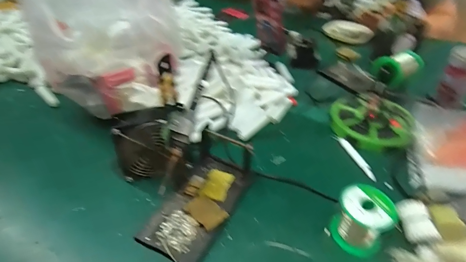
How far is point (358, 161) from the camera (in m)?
0.57
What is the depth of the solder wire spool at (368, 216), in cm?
42.4
